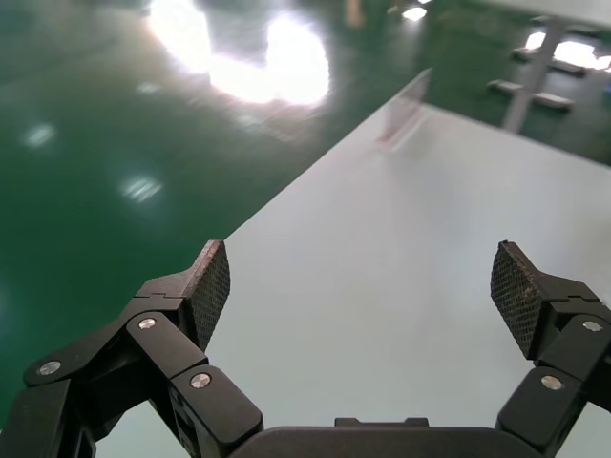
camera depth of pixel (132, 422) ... 17.6 in.
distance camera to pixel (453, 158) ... 31.6 in.
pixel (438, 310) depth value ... 22.4 in.
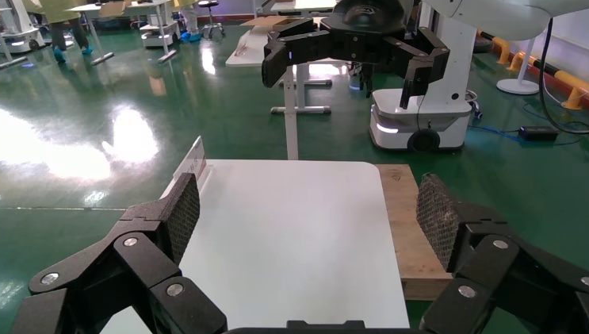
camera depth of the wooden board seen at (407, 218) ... 59.6 in.
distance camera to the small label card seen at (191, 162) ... 35.6 in.
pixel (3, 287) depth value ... 63.9 in.
